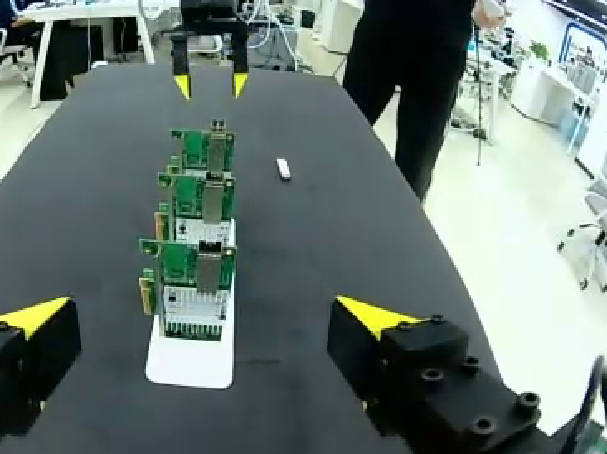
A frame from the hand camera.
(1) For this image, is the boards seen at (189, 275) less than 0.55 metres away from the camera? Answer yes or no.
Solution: yes
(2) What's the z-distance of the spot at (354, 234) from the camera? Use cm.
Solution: ~47.6 centimetres
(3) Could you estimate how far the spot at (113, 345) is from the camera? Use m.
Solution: ~0.290 metres
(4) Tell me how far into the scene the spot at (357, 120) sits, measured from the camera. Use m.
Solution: ~0.739 metres
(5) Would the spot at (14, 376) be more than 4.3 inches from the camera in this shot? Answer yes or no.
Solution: no
